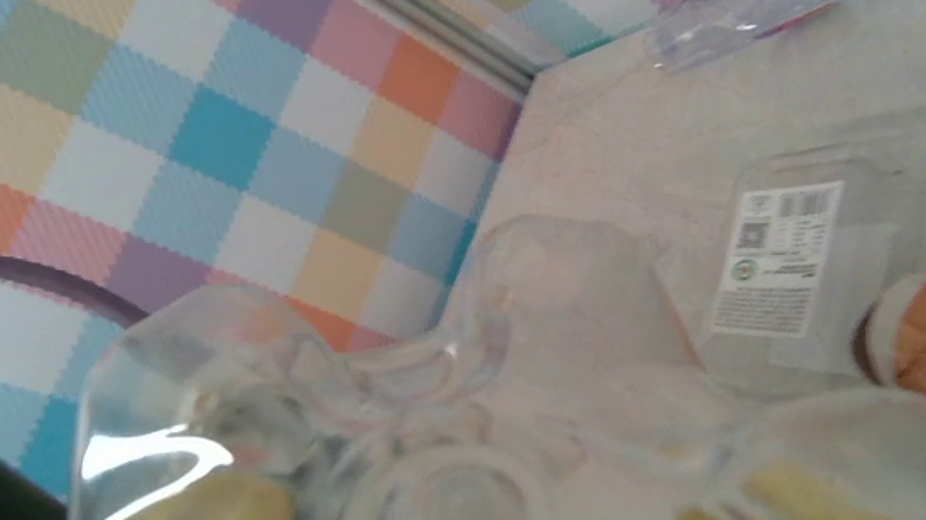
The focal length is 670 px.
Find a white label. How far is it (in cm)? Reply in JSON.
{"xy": [781, 235], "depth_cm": 35.0}
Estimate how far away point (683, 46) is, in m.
0.527
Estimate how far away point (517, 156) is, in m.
0.775
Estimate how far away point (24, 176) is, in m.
0.624
